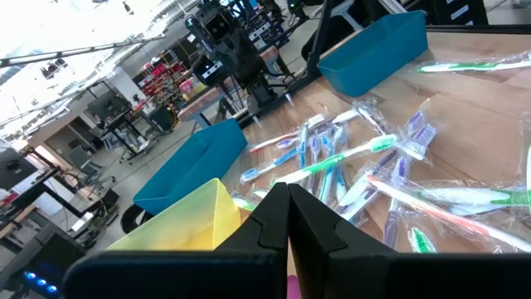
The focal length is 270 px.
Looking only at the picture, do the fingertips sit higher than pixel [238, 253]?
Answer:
yes
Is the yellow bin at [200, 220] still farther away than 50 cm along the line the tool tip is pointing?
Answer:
no
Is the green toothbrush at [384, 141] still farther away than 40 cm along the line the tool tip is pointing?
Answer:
no
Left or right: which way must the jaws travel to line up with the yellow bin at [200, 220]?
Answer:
left
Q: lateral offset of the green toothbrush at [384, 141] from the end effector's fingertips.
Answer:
13.6 cm right
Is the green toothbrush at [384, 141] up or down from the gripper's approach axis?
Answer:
down
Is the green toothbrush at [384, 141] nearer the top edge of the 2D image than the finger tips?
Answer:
yes
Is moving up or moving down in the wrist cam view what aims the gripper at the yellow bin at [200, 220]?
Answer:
down
